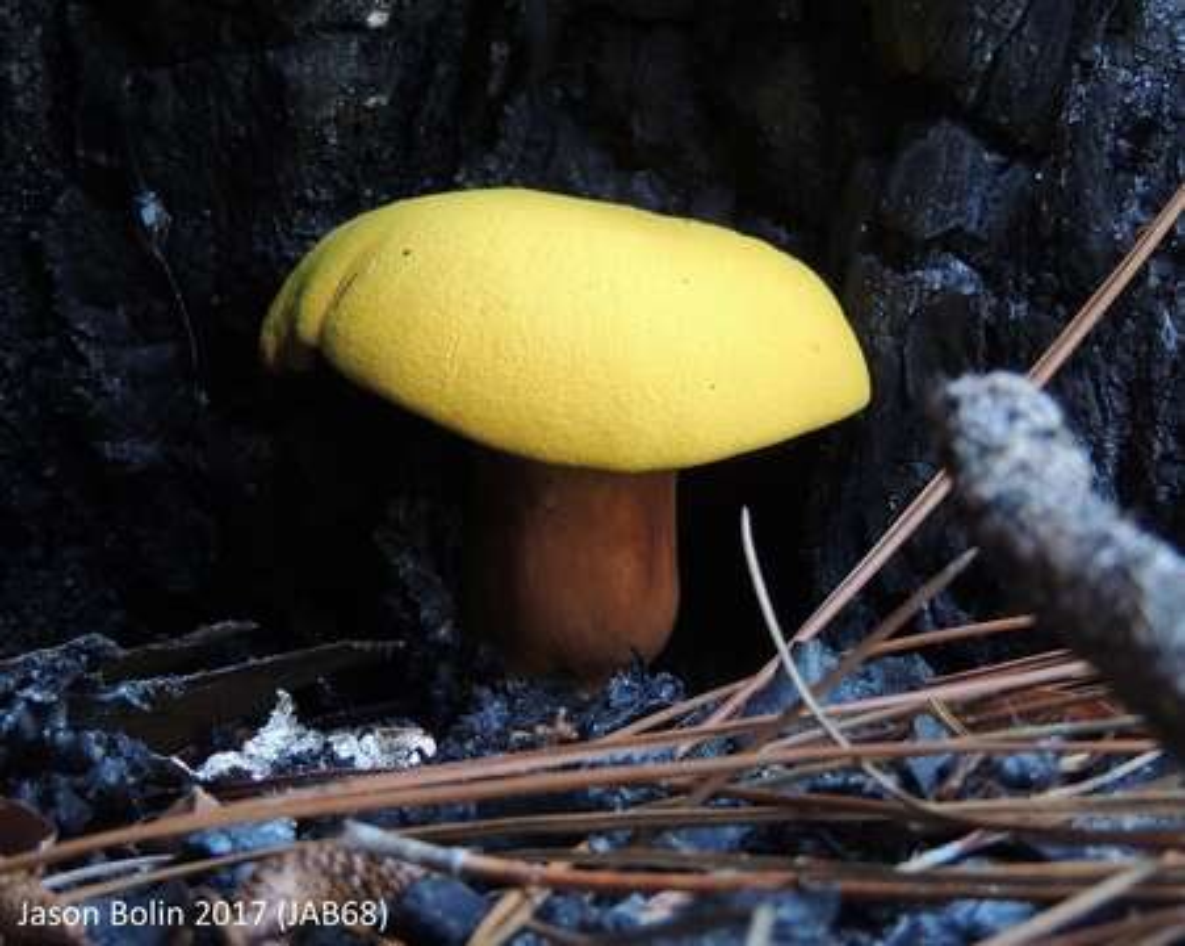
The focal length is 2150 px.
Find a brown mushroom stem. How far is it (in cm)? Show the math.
Location: (571, 563)
Edges: (474, 484), (666, 639)
Span in pixels = sqrt((666 - 474)^2 + (639 - 484)^2) = 247 px
Actual span: about 2.7 cm
Depth = focal length * actual span / span in pixels = 2150 * 2.7 / 247 = 23.5 cm
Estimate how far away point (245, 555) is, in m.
0.254
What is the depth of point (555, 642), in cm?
23.4
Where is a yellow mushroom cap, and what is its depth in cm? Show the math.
Location: (571, 327)
Edges: (282, 290), (865, 369)
Span in pixels = sqrt((865 - 282)^2 + (369 - 290)^2) = 588 px
Actual span: about 5.6 cm
Depth = focal length * actual span / span in pixels = 2150 * 5.6 / 588 = 20.5 cm
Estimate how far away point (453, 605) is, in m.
0.243
